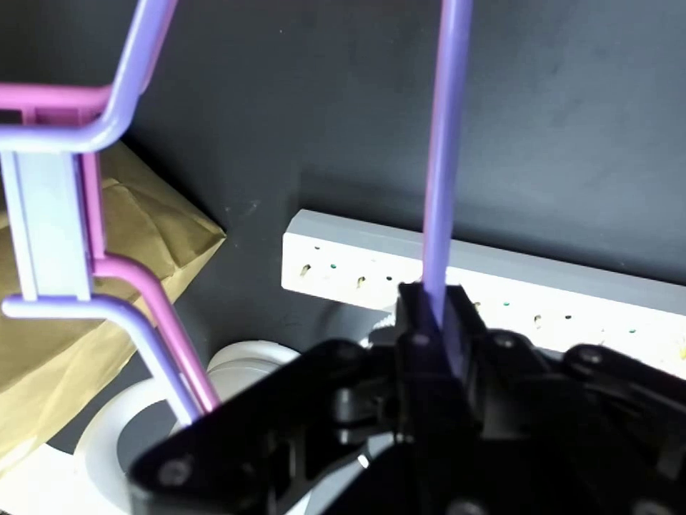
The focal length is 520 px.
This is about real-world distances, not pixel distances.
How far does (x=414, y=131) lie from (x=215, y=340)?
0.887ft

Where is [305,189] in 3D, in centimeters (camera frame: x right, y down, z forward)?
(-2.7, -4.9, 38.0)

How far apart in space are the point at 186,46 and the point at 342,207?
5.87 inches

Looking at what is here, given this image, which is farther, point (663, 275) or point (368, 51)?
point (663, 275)

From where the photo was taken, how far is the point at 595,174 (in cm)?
32.8

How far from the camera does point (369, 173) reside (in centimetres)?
36.2

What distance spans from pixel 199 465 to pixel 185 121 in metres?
0.331

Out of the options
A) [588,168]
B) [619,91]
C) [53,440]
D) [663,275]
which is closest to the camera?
[619,91]

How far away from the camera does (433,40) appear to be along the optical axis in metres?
0.308

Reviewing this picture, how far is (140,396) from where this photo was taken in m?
0.412

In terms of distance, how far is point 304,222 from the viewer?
14.71 inches

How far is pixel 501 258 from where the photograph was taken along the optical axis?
363 mm

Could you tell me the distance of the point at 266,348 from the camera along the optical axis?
46.1 centimetres

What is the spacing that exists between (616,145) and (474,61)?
100mm

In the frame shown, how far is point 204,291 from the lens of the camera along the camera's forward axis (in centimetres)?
45.5

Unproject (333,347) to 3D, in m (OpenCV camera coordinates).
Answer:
(-0.002, 0.021, 0.120)

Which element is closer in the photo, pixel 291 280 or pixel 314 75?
pixel 314 75

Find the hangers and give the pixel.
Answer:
(444, 164)
